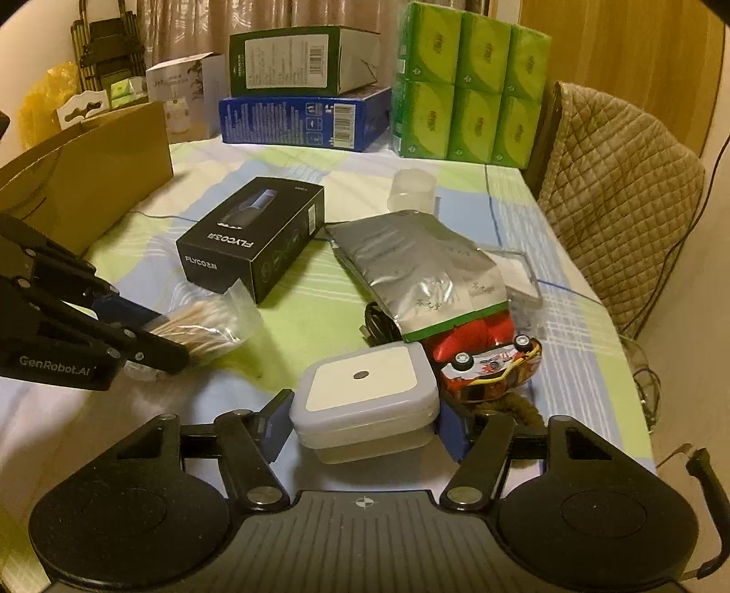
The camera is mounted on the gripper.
1. Which one is deeper in the image, the bag @ <214, 319> or the striped tablecloth @ <296, 319>? Answer in a sentence.
That's the striped tablecloth.
2. What's the camera's distance to the translucent cup @ <410, 187> in millimeters? Roughly is fine. Tell me briefly.
Estimated at 382 mm.
3. Is it the case that the silver foil pouch @ <419, 269> is closer to the camera than the quilted chair @ <616, 219>? (Y/N)
Y
4. Find the distance between the black FLYCO box @ <255, 237> and the camera. [millimeters] Roughly is fine. Tell me briefly.
246 mm.
5. Find the real distance, not the image one, between the striped tablecloth @ <296, 319> and the cardboard box @ <91, 173>. [millimeters] Roughly is fine. Tell me briefly.
About 314 mm.
6. I need to know: is the white lid @ <365, 383> nearer the camera than the cardboard box @ <91, 173> is? (Y/N)
Y
